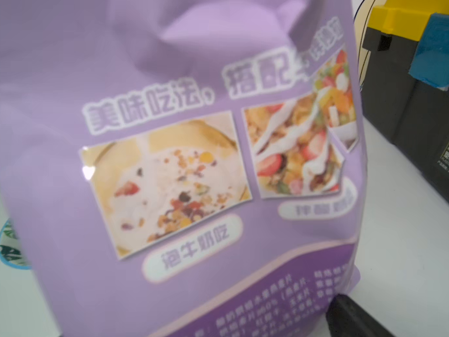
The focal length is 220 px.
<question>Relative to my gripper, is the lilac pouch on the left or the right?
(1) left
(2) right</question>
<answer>1</answer>
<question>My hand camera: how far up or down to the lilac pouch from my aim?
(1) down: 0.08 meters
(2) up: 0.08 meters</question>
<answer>2</answer>
